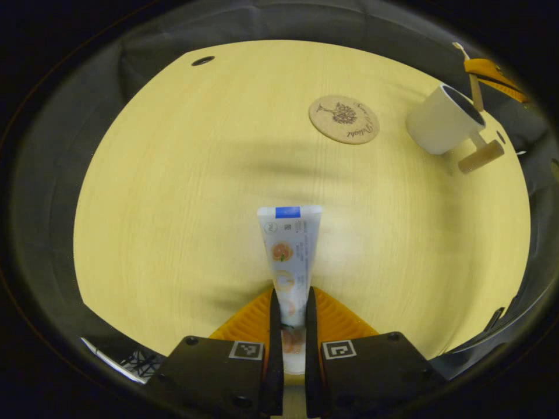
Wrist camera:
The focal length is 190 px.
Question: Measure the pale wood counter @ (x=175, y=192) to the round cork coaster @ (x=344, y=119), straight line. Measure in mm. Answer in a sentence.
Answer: Between the pale wood counter @ (x=175, y=192) and the round cork coaster @ (x=344, y=119), the distance is 224 mm.

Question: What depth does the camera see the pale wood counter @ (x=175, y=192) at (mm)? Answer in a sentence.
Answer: The estimated depth of the pale wood counter @ (x=175, y=192) from the camera is 187 mm.

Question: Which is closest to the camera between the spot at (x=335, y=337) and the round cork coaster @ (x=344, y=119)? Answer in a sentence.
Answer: Comparing the spot at (x=335, y=337) and the round cork coaster @ (x=344, y=119), the smaller distance from the camera belongs to the spot at (x=335, y=337).

